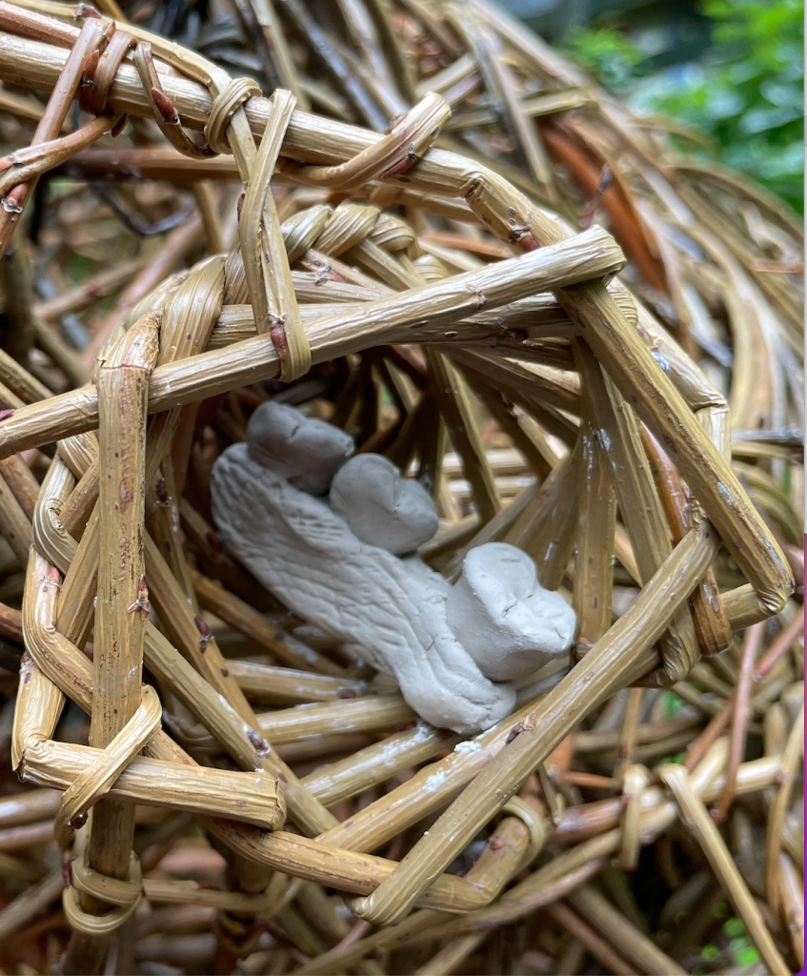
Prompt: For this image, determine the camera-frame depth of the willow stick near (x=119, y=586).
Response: around 0.230 metres

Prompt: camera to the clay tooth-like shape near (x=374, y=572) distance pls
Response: around 0.287 metres

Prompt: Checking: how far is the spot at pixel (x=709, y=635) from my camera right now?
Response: around 0.259 metres

